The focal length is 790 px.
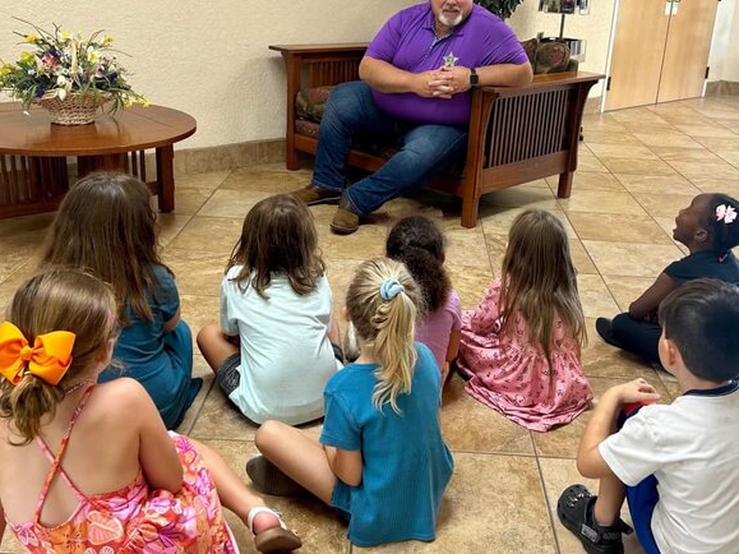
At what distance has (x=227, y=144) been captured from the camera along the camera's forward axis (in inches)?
174

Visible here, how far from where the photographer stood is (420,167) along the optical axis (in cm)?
354

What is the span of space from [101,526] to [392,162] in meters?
2.50

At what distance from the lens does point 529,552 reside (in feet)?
5.52

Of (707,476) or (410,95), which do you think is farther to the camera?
(410,95)

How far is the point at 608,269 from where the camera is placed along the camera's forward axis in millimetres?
3274

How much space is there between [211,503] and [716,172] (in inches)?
177

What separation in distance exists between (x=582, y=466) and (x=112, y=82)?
2.53m

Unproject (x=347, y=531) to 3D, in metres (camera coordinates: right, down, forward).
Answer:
(-0.04, 0.54, 1.71)

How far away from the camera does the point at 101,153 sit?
296 cm

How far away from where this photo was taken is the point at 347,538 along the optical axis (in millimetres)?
1704

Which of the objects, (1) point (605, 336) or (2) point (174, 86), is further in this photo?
(2) point (174, 86)

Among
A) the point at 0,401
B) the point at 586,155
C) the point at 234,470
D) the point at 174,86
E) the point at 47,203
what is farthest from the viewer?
the point at 586,155

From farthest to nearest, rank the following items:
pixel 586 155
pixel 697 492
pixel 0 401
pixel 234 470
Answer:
pixel 586 155 > pixel 234 470 > pixel 697 492 > pixel 0 401

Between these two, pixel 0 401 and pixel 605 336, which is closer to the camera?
pixel 0 401

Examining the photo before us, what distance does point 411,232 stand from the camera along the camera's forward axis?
2035mm

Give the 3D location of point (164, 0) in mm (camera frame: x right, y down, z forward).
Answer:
(-1022, -1378, 3936)

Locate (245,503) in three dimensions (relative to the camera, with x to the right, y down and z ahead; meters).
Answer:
(-0.24, 0.45, 1.59)

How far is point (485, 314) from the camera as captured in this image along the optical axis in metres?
2.32

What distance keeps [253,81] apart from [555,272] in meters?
2.79

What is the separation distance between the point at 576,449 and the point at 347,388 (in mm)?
791

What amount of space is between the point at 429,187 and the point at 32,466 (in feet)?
9.11

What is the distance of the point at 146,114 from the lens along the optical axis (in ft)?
11.7
